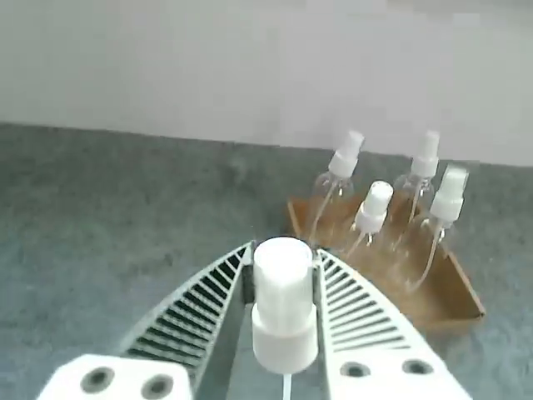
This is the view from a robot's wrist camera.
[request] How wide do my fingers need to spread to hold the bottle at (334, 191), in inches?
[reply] 1.6
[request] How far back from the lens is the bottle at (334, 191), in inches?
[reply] 14.0
